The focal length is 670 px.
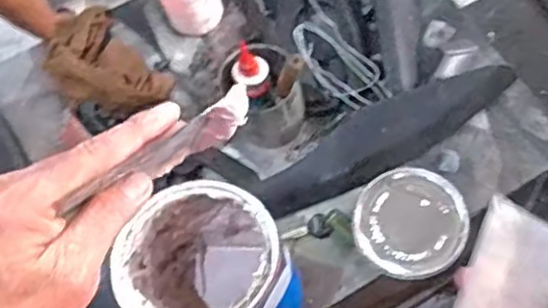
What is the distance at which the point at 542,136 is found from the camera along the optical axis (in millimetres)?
943

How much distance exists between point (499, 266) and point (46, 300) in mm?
272

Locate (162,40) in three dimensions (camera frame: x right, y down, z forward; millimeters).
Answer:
(-170, -180, 1130)

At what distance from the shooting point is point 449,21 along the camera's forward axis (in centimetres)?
107.6

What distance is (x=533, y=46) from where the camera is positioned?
1.348 meters

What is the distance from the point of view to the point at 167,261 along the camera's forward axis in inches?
34.29

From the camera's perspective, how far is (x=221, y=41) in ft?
3.564

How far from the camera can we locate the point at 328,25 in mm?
1036

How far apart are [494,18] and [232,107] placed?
114.4 cm

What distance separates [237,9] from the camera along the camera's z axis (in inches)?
45.11

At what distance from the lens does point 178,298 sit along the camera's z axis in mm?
841

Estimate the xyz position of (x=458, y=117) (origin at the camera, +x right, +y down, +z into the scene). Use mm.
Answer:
(271, -53, 957)

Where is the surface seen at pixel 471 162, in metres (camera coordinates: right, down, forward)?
(0.286, 0.012, 0.943)

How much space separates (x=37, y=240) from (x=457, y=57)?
825mm

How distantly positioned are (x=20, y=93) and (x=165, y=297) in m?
0.453

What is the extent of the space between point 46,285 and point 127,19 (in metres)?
0.858

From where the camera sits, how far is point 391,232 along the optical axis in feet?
2.968
